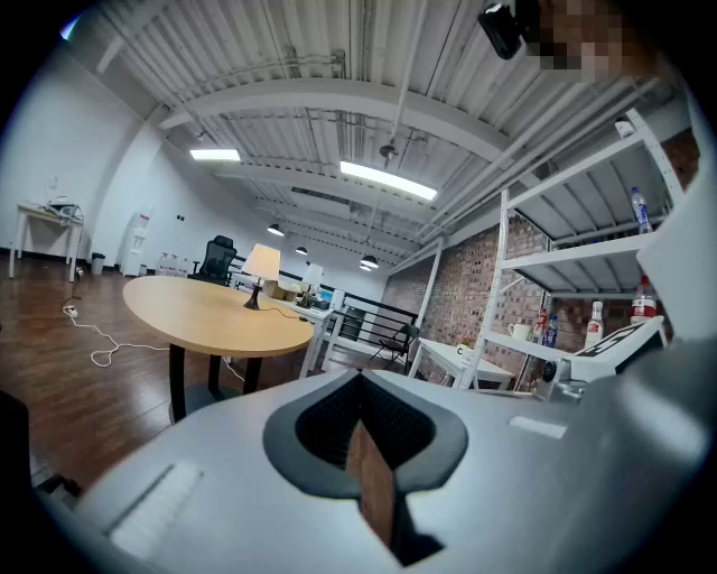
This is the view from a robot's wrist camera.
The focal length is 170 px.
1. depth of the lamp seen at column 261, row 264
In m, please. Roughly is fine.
about 0.82 m
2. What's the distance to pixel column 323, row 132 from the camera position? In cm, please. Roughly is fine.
about 185 cm
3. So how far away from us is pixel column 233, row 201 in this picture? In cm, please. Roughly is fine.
about 391 cm
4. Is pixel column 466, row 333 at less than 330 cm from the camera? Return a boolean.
true
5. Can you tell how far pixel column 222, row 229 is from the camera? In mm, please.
about 3895 mm
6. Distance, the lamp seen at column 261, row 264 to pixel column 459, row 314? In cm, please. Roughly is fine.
about 231 cm
